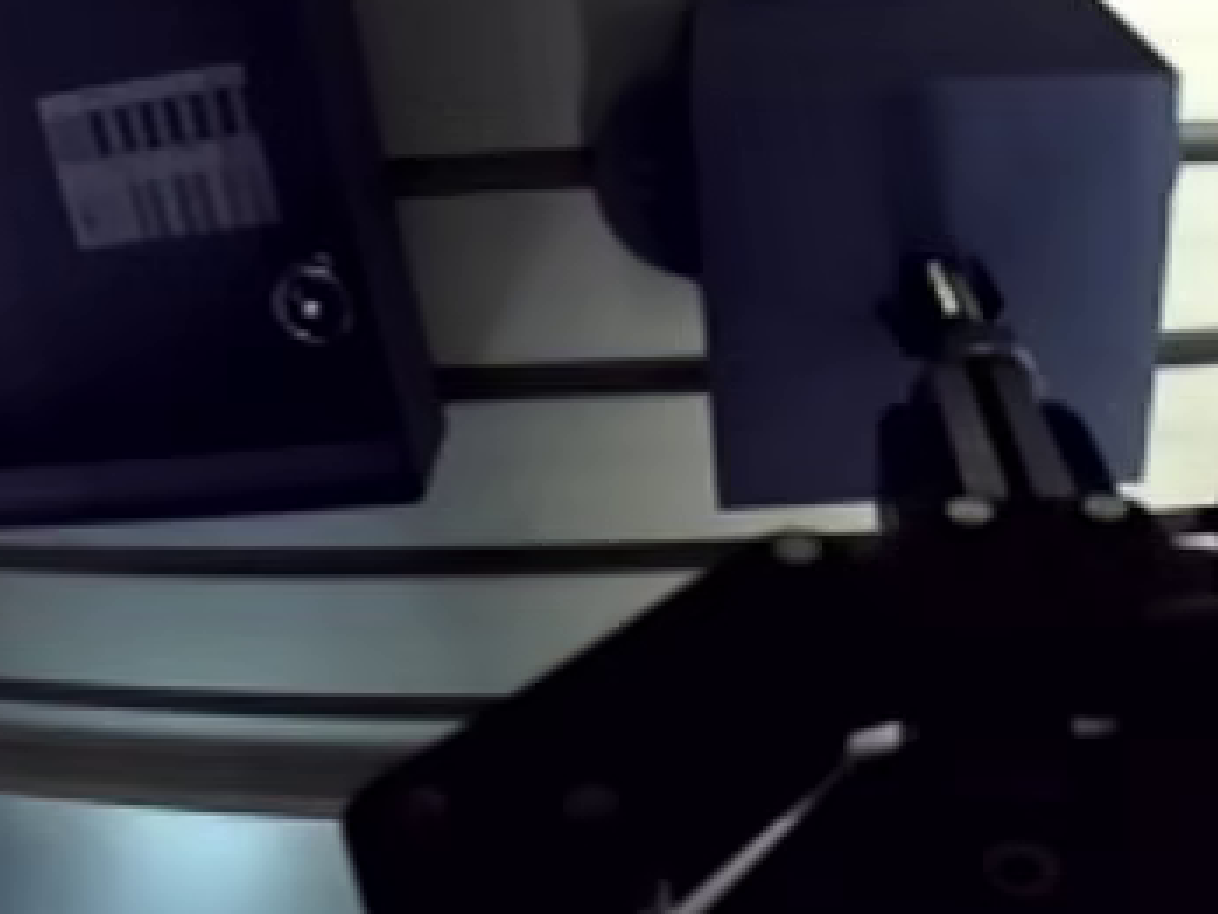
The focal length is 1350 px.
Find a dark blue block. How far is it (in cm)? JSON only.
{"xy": [939, 113], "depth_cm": 19.6}
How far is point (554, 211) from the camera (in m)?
0.278
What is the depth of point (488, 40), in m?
0.261
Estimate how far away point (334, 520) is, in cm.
31.2
